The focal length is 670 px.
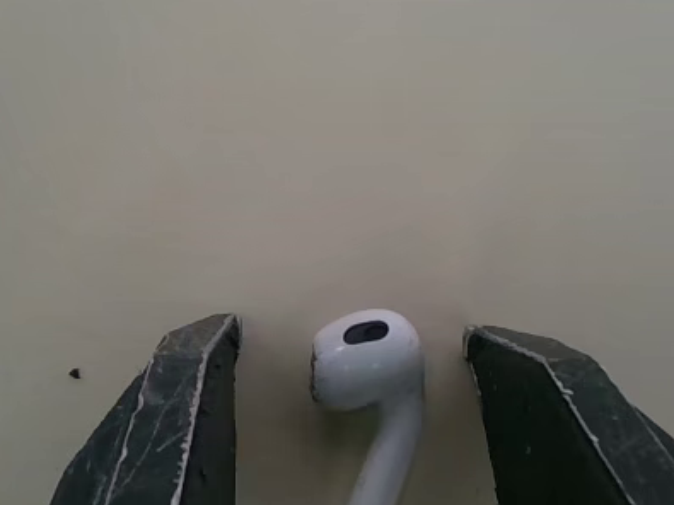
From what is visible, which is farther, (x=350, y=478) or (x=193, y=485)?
(x=350, y=478)

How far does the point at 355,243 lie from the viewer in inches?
4.30

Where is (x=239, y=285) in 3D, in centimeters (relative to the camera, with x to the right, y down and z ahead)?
(-1.6, 0.5, 10.6)

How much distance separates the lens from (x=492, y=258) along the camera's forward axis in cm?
11.1

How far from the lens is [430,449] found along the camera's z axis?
0.101 m

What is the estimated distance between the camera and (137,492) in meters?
0.061

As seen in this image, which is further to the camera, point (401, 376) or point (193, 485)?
point (401, 376)

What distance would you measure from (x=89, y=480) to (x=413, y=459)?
51 mm

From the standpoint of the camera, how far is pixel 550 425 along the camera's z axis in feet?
0.243

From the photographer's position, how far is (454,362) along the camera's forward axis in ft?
0.344

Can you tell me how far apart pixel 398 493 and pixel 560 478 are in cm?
2.8

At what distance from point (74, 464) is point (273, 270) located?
49 millimetres

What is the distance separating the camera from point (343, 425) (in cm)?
10.1

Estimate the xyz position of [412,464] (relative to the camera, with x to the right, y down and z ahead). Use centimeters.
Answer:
(1.1, 3.0, 9.5)

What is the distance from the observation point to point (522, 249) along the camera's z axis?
0.112 m

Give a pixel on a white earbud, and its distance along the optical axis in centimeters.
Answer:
(366, 362), 9.4 centimeters

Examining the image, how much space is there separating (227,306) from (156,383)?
0.104ft
